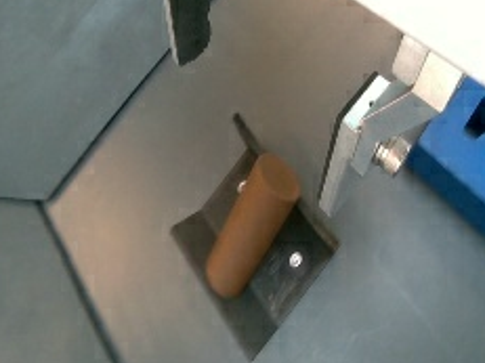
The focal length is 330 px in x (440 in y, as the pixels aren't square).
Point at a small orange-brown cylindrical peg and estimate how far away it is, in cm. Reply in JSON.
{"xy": [259, 212], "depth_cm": 25.5}
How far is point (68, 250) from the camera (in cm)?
38.3
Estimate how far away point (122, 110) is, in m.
0.401
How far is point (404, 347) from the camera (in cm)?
29.1
